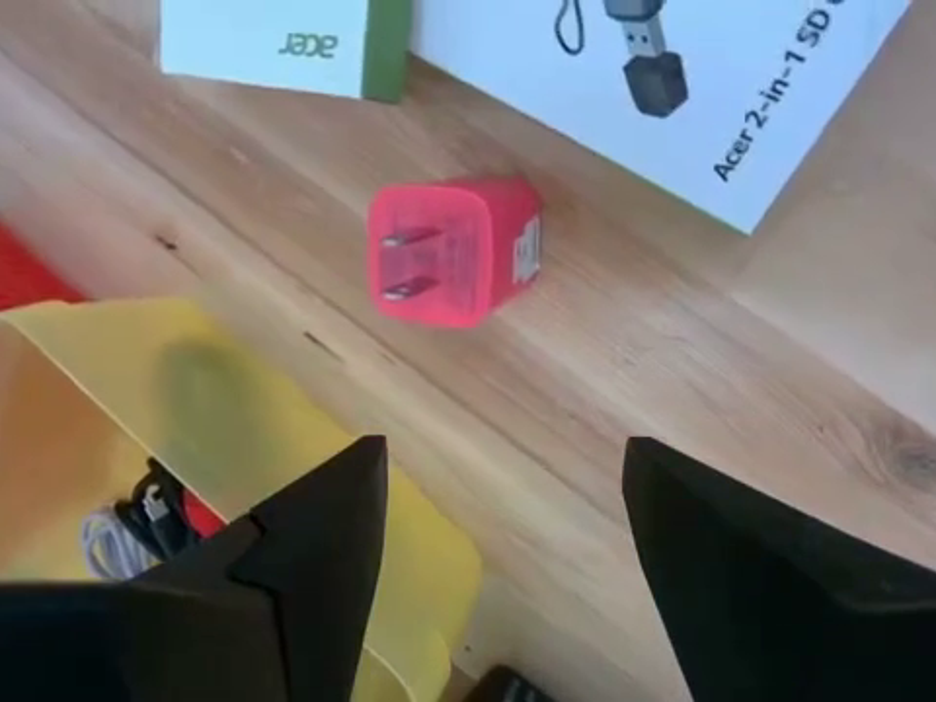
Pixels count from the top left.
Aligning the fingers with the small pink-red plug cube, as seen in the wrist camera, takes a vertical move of 28 mm up.
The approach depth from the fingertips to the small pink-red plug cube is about 52 mm.
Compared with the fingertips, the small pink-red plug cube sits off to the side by 10 mm left.
